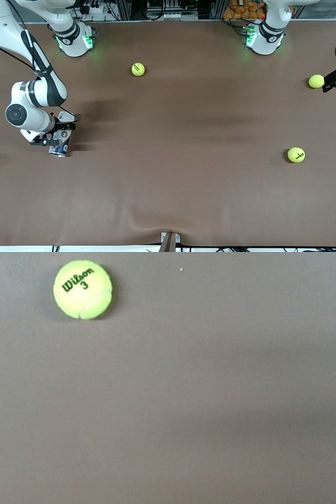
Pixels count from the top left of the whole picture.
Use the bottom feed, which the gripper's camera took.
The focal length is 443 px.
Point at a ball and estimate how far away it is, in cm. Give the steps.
Position in the image: (83, 290)
Edge pixels: (53, 290), (113, 290)
Size in the image = 113 - 53 = 60 px
Real size ≈ 6.9 cm
Depth = focal length × real size / size in the image = 443 × 6.9 / 60 = 50.9 cm
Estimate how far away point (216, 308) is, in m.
0.562
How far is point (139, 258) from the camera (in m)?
0.549
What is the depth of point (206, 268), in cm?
55.2
